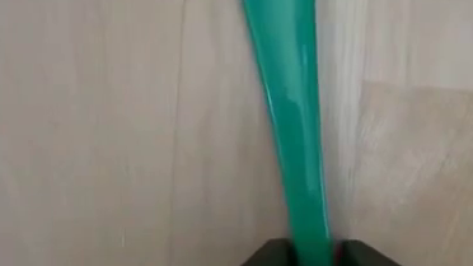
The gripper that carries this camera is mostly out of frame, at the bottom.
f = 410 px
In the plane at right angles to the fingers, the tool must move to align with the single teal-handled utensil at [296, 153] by 0.6 centimeters to the left and 3.2 centimeters up.
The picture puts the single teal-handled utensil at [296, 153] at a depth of 8.8 centimeters.
